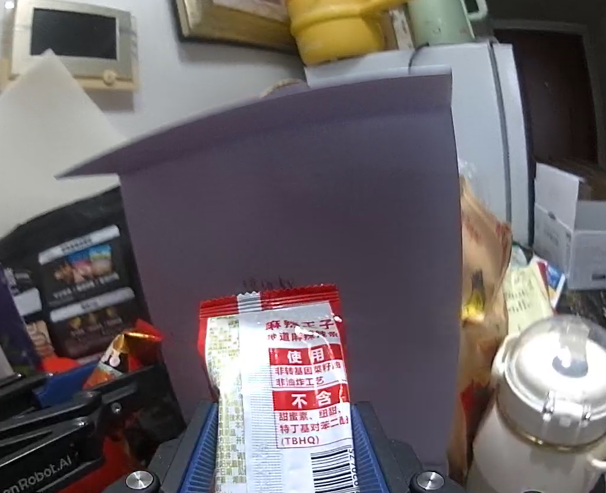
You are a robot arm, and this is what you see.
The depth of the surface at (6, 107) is 32.1 cm.
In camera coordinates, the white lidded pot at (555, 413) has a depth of 13.3 cm.
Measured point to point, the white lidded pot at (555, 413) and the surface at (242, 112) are 20.4 cm apart.
